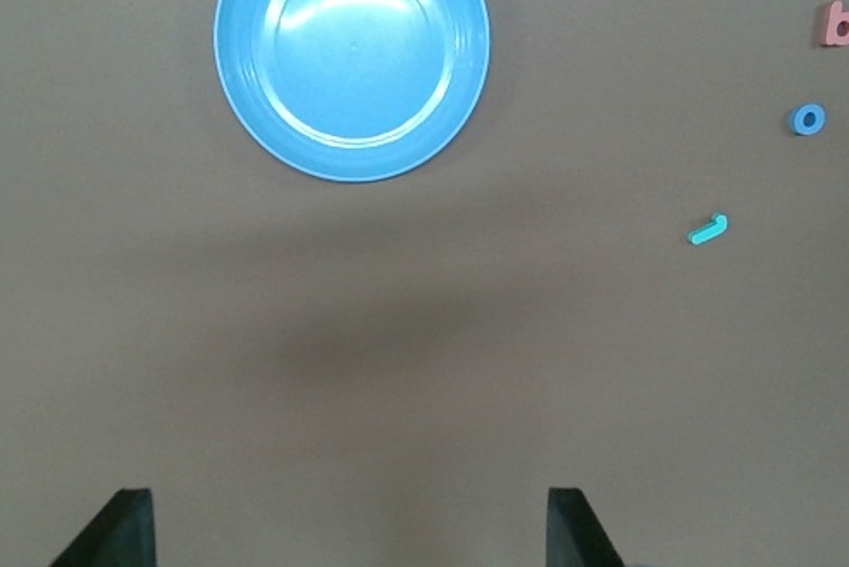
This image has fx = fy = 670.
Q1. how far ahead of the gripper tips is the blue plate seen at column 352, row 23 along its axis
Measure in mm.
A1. 346

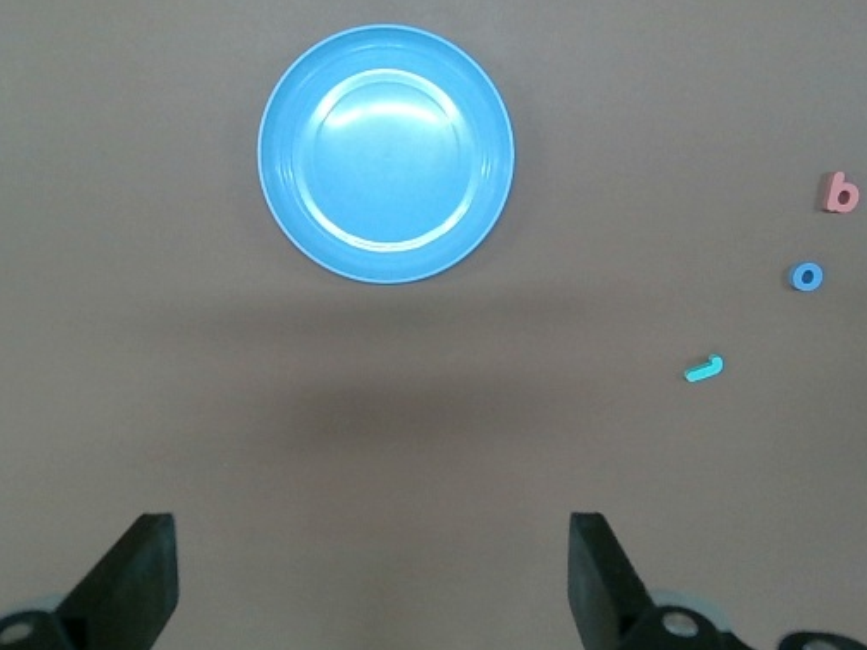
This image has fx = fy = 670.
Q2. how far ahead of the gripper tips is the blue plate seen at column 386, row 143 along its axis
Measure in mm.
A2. 378

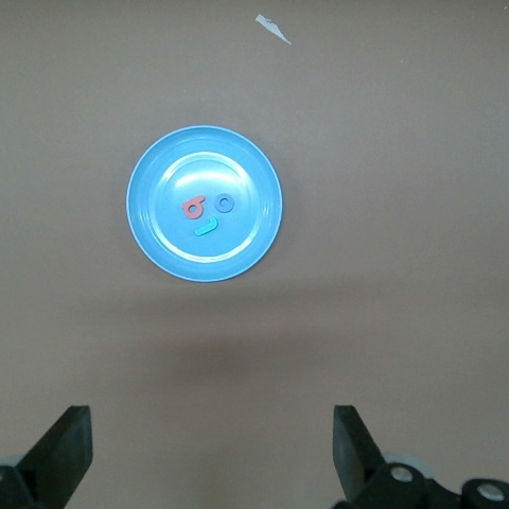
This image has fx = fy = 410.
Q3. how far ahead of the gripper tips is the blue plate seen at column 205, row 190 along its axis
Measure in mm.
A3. 384

